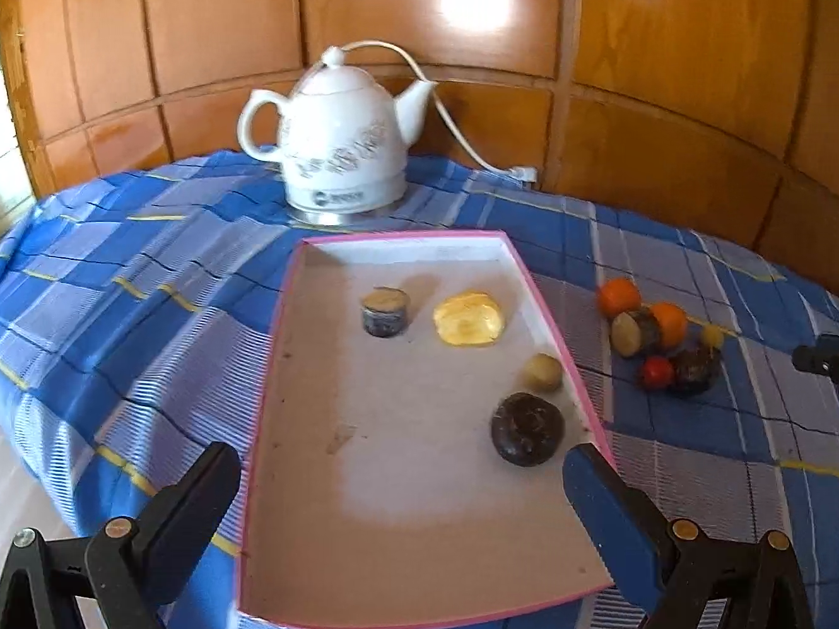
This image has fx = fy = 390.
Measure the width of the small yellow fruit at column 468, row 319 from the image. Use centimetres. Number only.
5.1
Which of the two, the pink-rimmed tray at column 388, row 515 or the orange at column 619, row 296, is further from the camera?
orange
